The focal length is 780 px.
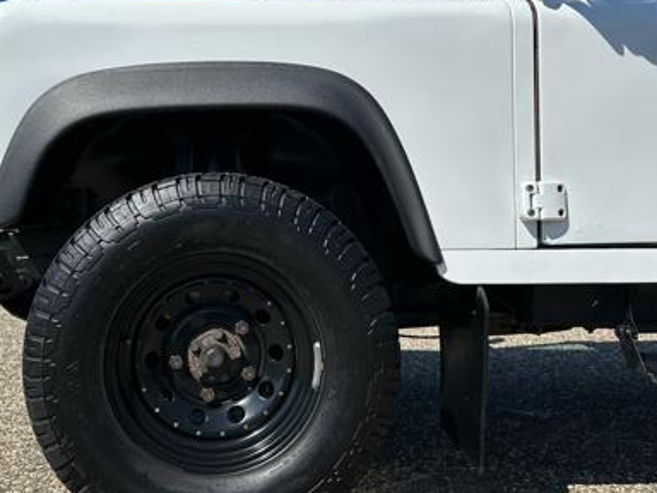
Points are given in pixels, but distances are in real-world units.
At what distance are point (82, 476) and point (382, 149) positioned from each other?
3.70ft

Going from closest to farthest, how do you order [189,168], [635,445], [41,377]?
1. [41,377]
2. [189,168]
3. [635,445]

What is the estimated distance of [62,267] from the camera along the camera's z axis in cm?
192

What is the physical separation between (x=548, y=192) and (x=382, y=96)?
0.50m

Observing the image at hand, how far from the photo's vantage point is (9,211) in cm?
194

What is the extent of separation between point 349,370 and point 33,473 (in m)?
1.24

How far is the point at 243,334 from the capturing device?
2063mm

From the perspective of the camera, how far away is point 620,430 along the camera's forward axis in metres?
3.19

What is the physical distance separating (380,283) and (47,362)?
88cm

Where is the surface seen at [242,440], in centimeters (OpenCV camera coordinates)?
(-23, 52, 207)

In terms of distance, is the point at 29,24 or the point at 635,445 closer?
the point at 29,24

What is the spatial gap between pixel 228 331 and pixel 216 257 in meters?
0.21

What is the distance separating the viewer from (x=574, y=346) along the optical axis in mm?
4891

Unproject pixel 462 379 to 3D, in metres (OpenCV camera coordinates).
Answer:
(0.37, 0.37, 2.25)

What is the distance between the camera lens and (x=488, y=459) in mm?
2808

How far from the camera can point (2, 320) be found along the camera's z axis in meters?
5.70

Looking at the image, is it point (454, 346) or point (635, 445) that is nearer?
point (454, 346)

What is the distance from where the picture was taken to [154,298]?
2.02 metres

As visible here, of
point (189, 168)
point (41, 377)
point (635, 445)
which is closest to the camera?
point (41, 377)

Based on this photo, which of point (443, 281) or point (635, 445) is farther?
point (635, 445)

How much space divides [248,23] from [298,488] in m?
1.21

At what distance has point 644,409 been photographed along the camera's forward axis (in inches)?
138

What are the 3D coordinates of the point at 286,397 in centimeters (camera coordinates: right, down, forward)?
(-11, 40, 208)
